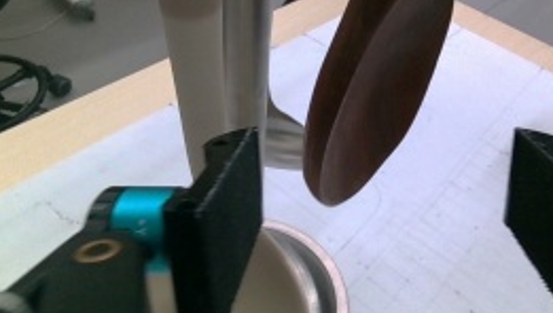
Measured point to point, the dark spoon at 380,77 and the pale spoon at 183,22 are 0.07 meters apart.
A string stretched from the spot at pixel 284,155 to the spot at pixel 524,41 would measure 0.51 meters.
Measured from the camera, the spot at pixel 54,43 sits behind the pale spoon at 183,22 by 1.41 meters.
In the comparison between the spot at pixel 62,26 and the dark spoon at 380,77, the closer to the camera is the dark spoon at 380,77.
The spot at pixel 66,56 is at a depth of 1.53 meters.
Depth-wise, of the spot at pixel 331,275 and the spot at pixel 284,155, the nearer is the spot at pixel 284,155.
